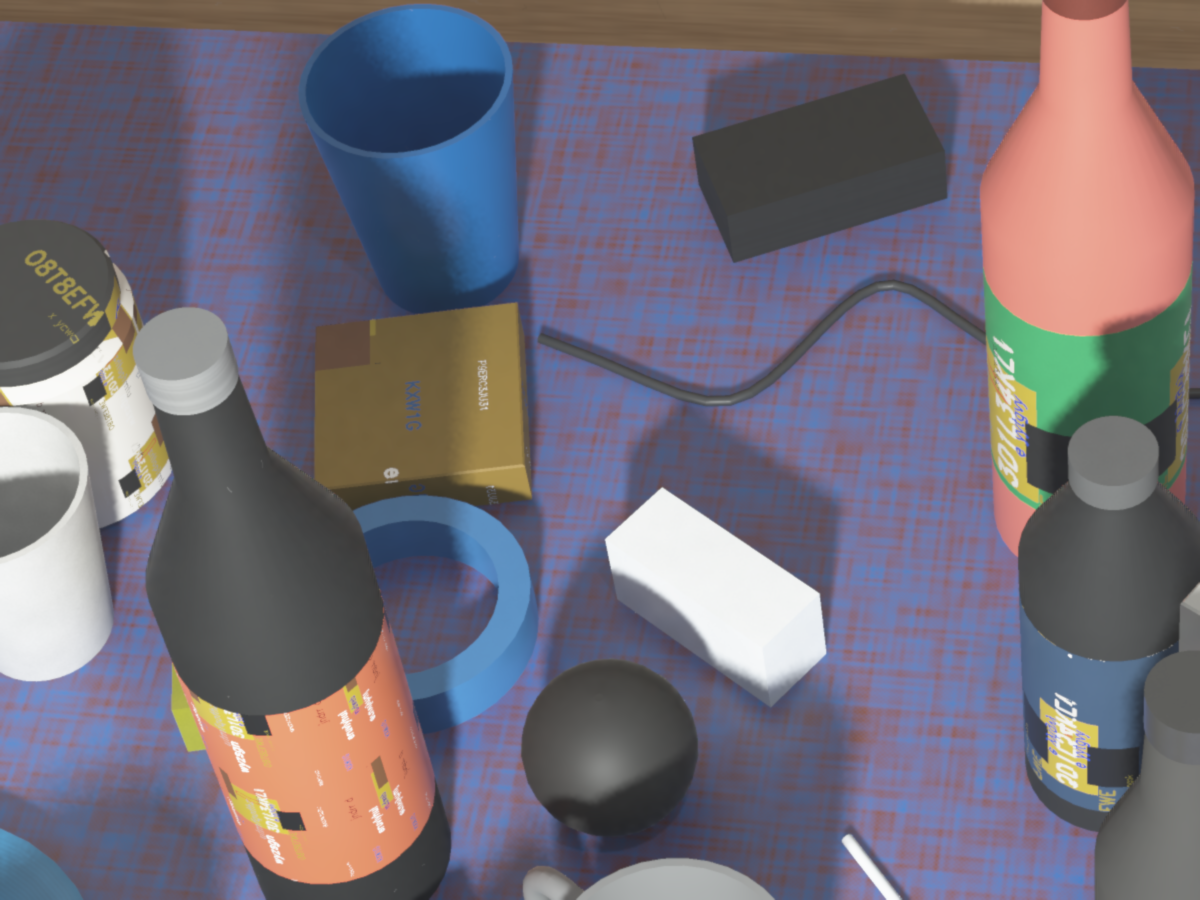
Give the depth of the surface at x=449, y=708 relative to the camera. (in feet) 4.1 feet.
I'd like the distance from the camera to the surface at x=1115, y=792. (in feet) 3.9 feet.
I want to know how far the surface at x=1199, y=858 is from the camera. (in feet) 3.3 feet.
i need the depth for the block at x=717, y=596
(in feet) 4.1 feet.
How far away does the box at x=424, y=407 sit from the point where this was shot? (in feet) 4.4 feet.
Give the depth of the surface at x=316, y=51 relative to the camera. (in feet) 4.5 feet.
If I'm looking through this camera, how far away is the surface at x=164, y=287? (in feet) 4.7 feet.
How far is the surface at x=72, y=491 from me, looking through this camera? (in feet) 4.3 feet.
